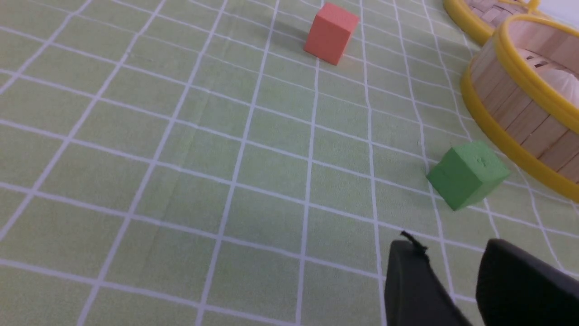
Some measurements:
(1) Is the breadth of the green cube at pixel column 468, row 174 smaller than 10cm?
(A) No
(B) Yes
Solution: B
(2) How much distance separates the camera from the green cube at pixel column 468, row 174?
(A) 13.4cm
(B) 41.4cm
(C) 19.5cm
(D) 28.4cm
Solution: D
